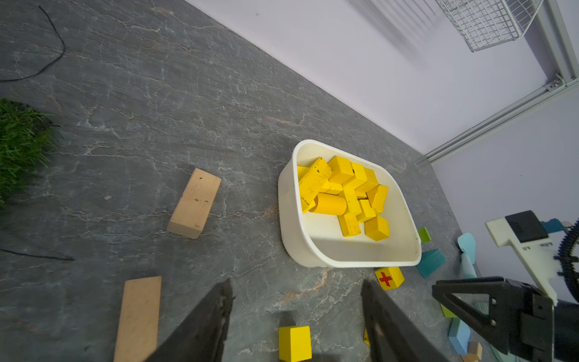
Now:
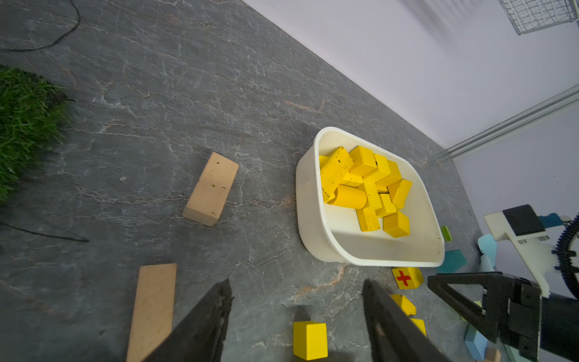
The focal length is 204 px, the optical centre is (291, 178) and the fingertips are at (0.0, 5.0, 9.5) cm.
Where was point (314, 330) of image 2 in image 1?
[297, 333]
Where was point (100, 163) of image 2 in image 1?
[85, 183]
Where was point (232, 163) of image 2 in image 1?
[215, 178]
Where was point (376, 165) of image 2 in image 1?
[353, 173]
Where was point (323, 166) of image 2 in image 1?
[302, 176]
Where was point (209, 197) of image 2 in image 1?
[192, 211]
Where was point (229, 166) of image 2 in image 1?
[211, 180]
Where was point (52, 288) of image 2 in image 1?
[36, 307]
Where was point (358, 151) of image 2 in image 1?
[336, 161]
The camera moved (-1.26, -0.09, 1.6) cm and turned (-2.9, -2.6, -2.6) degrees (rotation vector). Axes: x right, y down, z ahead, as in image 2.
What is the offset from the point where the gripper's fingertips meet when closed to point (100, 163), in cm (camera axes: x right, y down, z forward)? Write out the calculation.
In image 1: (85, 183)
Lens distortion: small
With the camera's turn undone = (85, 183) rotated by (2.9, 2.6, 2.6) degrees = (103, 164)
Shift in x = 103 - 100 = 3 px, too small to triangulate
Estimated depth ≈ 17.6 cm
Right of the camera ≈ -16.7 cm
Down from the camera ≈ -1.2 cm
From the fingertips = (right, down, depth) - fingertips = (-16.7, -1.2, 17.6) - (0.0, 5.0, 9.5) = (-16.7, -6.2, 8.1) cm
Would closing now pinch that exact spot? no
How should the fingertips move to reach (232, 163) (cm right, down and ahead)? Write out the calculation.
In image 1: (215, 178)
Lens distortion: small
With the camera's turn undone = (215, 178) rotated by (2.9, 2.6, 2.6) degrees = (226, 165)
Shift in x = 226 - 232 = -6 px, too small to triangulate
Estimated depth ≈ 21.1 cm
Right of the camera ≈ -6.1 cm
Down from the camera ≈ -1.4 cm
From the fingertips = (right, down, depth) - fingertips = (-6.1, -1.4, 21.1) - (0.0, 5.0, 9.5) = (-6.1, -6.4, 11.6) cm
Would closing now pinch that exact spot? no
